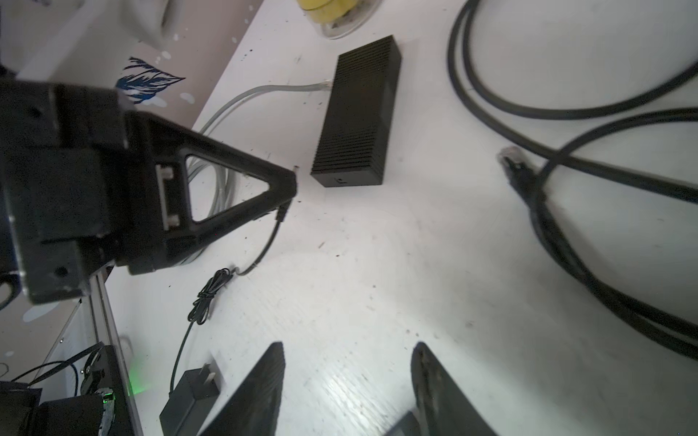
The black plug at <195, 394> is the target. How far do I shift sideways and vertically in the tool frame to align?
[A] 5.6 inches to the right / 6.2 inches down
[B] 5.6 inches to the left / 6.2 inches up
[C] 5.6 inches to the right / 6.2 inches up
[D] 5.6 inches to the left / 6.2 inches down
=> D
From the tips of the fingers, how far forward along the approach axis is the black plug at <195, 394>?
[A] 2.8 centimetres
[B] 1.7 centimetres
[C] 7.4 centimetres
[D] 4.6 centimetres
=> C
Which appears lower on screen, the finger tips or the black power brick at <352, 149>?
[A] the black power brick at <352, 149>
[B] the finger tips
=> B
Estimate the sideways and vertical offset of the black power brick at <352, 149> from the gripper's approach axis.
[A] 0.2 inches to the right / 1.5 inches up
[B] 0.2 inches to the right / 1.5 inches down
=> A
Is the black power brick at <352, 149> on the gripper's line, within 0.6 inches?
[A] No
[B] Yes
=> A
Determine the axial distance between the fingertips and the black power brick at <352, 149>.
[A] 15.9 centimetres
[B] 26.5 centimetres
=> A
